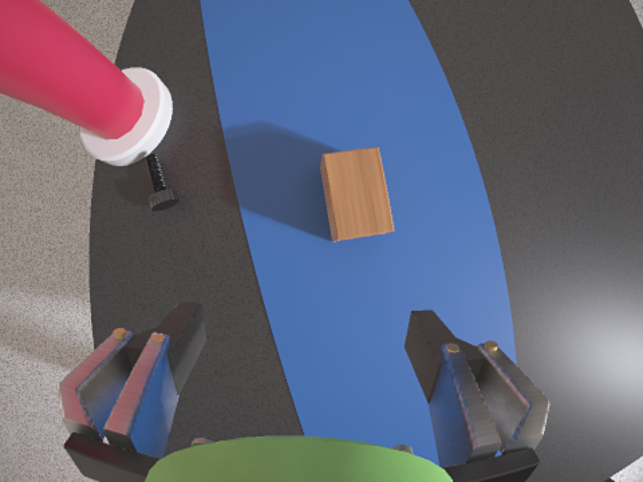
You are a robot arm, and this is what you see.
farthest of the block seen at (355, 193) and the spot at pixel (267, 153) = The spot at pixel (267, 153)
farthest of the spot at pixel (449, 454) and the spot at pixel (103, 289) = The spot at pixel (103, 289)
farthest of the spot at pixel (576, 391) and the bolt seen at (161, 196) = The spot at pixel (576, 391)
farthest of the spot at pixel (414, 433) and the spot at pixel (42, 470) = The spot at pixel (42, 470)
